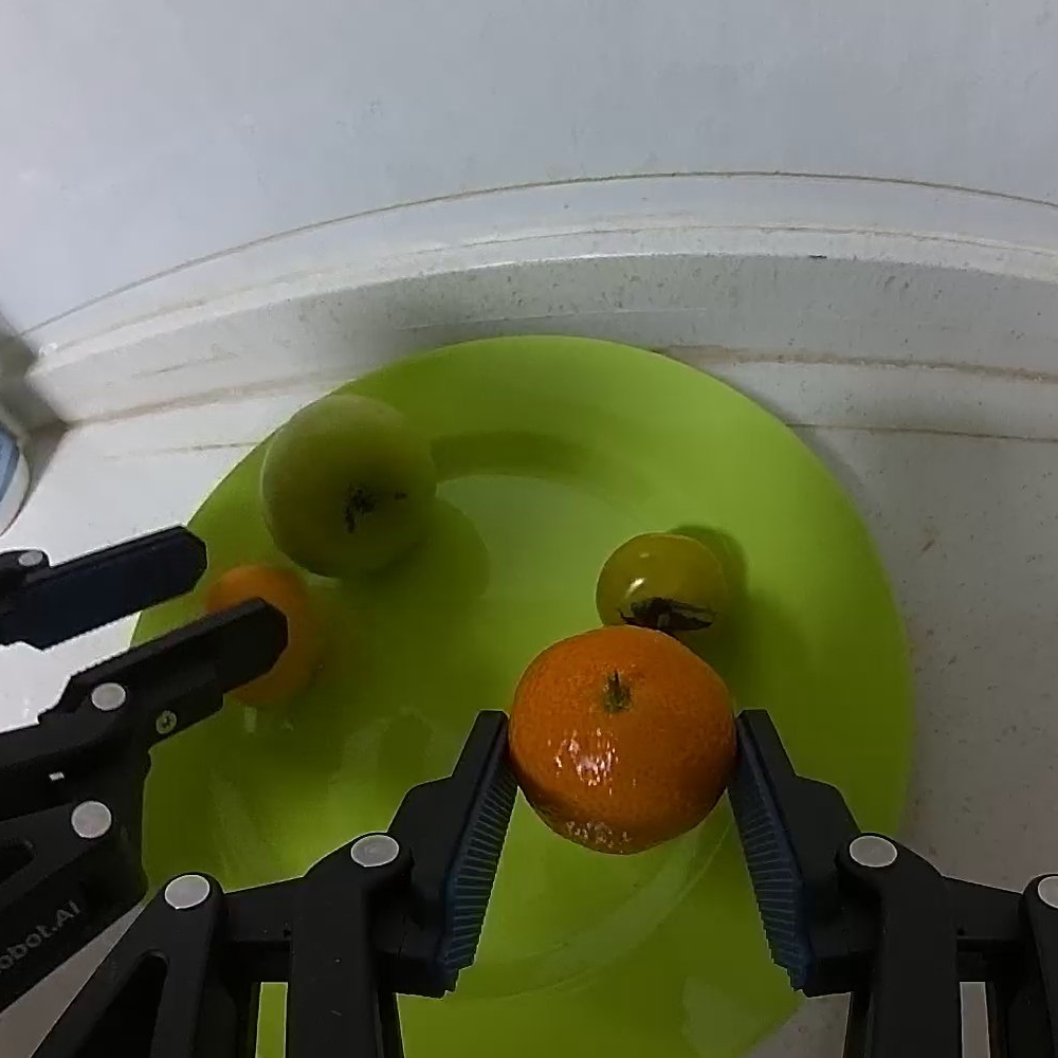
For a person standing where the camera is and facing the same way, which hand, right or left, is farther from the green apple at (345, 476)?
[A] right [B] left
[A]
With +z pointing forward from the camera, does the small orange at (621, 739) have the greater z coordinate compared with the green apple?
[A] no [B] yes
[A]
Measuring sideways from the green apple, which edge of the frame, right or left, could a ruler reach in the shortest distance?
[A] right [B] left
[B]
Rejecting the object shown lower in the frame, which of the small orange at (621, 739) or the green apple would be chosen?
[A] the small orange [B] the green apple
[B]
